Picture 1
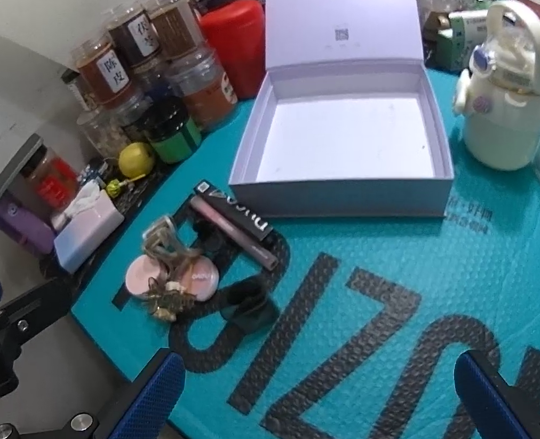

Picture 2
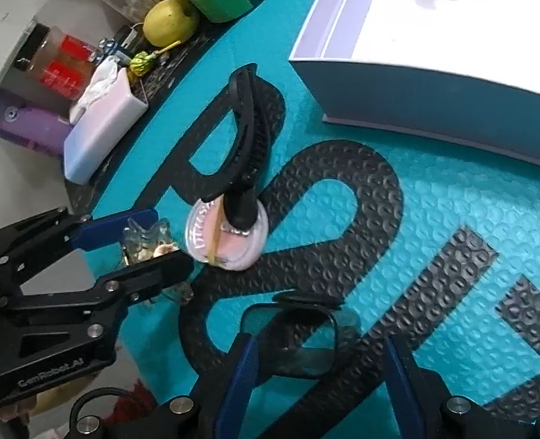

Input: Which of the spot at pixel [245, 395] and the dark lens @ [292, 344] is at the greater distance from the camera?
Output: dark lens @ [292, 344]
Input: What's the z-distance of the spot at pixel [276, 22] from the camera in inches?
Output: 9.5
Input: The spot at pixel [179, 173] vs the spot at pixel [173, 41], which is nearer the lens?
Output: spot at pixel [179, 173]
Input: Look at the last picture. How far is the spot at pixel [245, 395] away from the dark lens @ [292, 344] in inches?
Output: 3.2
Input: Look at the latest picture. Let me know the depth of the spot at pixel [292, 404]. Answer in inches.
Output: 6.3
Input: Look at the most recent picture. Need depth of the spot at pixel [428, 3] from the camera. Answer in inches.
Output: 6.9
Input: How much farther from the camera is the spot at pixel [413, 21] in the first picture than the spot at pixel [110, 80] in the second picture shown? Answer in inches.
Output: 2.7
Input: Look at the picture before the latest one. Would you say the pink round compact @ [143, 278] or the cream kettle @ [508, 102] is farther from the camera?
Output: pink round compact
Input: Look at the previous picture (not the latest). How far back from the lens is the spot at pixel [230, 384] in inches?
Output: 10.7
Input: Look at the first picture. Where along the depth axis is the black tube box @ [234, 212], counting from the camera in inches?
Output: 13.8
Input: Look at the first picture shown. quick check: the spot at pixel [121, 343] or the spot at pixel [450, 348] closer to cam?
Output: spot at pixel [450, 348]
